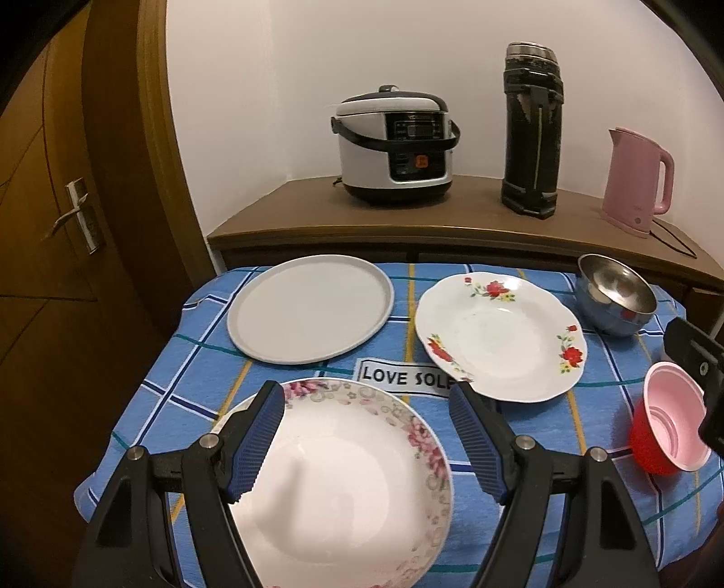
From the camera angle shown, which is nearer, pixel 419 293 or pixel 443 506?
pixel 443 506

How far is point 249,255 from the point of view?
47.0 centimetres

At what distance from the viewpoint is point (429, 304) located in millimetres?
273

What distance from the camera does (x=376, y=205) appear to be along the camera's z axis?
18.49 inches

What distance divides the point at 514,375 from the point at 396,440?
0.411 ft

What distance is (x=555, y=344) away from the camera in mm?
232

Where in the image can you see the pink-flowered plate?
[344, 493]

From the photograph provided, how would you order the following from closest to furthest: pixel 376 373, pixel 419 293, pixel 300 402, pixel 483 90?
pixel 300 402 < pixel 376 373 < pixel 419 293 < pixel 483 90

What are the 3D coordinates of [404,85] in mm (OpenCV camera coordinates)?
(103, -583, 537)

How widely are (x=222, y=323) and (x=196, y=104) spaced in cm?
40.9

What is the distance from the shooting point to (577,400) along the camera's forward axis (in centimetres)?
19.3

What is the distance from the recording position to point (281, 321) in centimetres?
31.1

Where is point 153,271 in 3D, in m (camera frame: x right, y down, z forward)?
(-0.408, -0.077, 0.422)

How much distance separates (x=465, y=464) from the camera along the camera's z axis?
17.1cm

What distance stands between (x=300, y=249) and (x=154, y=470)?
41.4 centimetres

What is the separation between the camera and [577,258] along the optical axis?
355 mm

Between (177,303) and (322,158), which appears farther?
(322,158)

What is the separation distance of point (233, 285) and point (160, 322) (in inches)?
12.56
